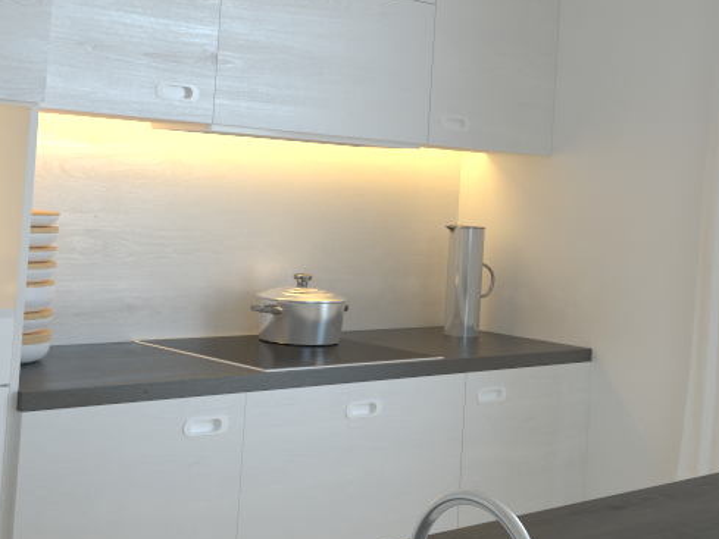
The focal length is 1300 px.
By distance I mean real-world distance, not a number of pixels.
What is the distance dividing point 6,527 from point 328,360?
3.26ft

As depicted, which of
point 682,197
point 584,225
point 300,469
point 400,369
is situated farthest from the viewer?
point 584,225

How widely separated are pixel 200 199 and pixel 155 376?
0.83 meters

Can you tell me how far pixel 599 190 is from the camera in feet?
13.5

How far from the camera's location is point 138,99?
3101mm

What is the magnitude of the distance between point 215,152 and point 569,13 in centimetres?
128

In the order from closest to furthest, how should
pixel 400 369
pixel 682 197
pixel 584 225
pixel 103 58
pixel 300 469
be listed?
1. pixel 103 58
2. pixel 300 469
3. pixel 400 369
4. pixel 682 197
5. pixel 584 225

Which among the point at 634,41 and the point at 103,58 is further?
the point at 634,41

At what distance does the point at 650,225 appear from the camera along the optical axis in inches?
157

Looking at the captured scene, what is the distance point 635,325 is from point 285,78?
54.4 inches

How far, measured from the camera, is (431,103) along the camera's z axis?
3822 mm

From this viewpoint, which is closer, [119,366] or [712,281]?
[119,366]

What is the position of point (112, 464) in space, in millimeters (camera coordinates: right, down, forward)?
(-539, 422, 2915)

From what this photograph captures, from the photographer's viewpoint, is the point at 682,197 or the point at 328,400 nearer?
the point at 328,400

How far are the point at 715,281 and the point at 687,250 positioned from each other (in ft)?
0.59

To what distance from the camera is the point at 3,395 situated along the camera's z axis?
8.96ft

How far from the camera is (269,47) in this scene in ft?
11.1

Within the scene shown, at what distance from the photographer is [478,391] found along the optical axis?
3.77m

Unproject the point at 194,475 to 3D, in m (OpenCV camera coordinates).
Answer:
(-0.38, 0.47, 3.08)

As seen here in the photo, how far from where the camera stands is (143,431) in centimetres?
296

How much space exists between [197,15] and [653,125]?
1.53 meters

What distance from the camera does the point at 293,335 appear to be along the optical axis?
12.2 feet

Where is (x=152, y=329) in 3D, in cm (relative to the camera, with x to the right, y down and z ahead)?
(-58, 16, 368)
